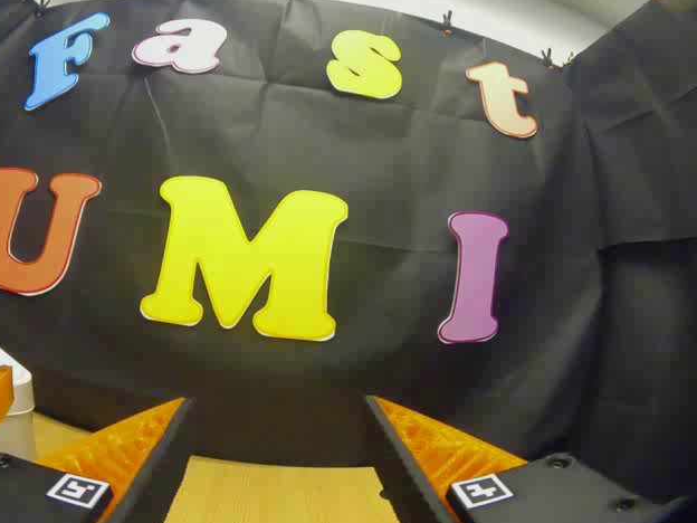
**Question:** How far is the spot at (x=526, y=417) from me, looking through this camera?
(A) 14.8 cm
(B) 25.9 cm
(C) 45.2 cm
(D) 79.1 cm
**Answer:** D

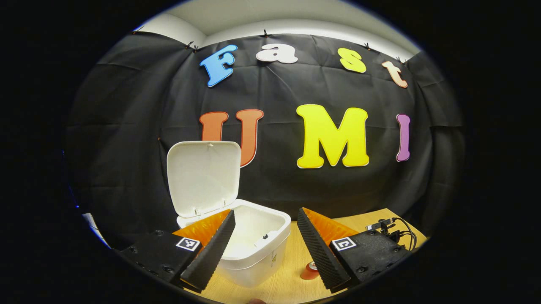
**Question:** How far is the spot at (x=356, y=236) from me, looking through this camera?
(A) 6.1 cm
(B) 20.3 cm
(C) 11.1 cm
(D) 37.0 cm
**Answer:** A

